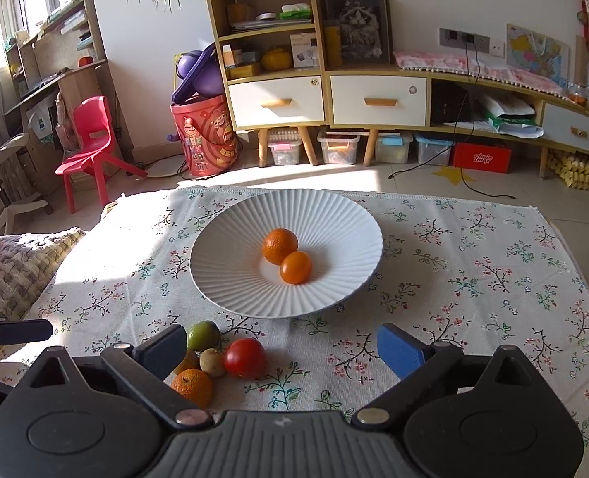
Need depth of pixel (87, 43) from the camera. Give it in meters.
1.19 metres
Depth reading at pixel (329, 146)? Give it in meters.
1.24 metres
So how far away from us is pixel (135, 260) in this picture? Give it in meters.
0.39 metres
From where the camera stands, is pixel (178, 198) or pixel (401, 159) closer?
Pixel (178, 198)
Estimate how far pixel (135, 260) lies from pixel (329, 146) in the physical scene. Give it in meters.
1.01 metres
